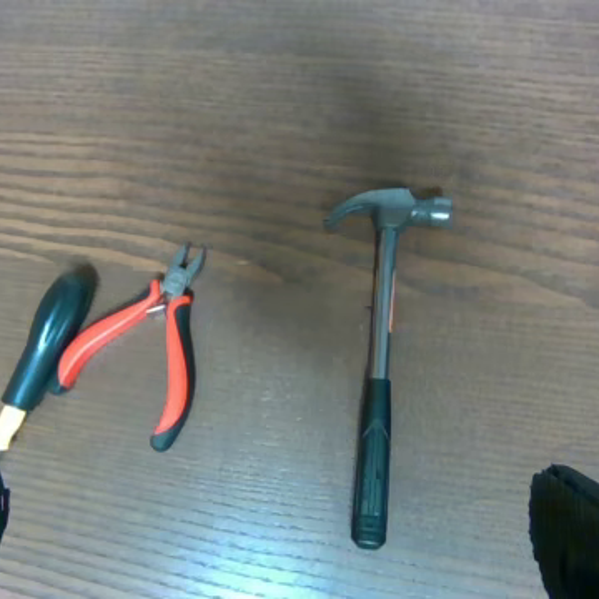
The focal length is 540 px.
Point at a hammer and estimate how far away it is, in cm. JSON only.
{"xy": [396, 210], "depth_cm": 29.0}
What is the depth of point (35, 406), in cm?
29.2
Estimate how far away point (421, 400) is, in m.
0.28
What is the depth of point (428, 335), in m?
0.29
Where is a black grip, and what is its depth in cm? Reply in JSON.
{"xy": [375, 423], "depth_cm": 27.1}
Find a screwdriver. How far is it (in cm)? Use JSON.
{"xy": [60, 315], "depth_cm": 28.7}
